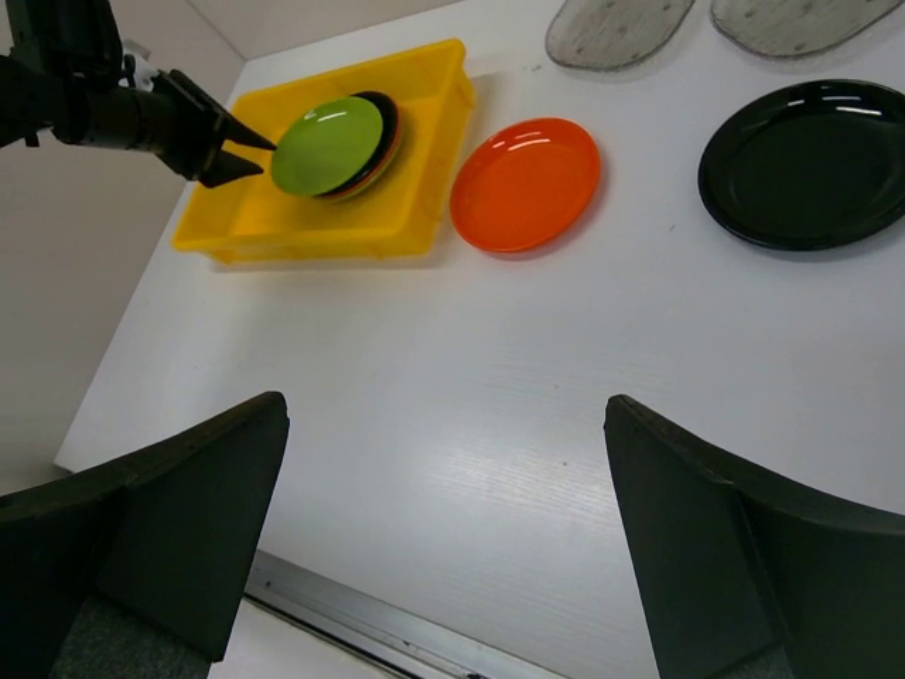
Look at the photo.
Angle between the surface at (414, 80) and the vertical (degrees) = 4 degrees
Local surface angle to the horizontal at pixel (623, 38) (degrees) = 2 degrees
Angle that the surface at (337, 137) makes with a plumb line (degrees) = 77 degrees
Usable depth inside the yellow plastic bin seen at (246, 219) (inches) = 2.3 in
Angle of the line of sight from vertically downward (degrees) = 37 degrees
